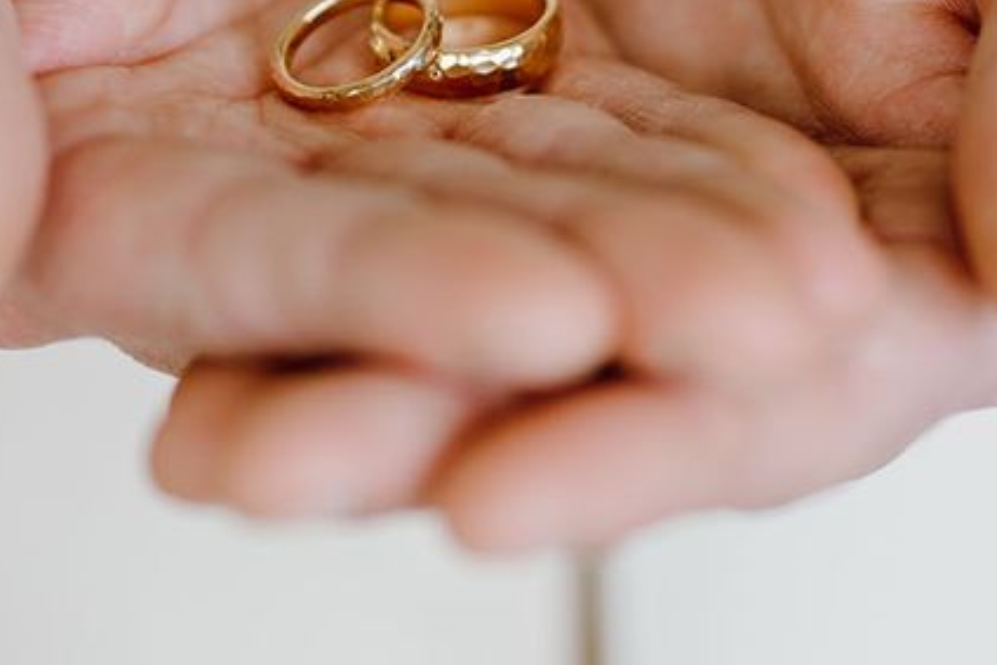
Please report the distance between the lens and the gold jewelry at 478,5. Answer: Somewhere near 39.2 cm.
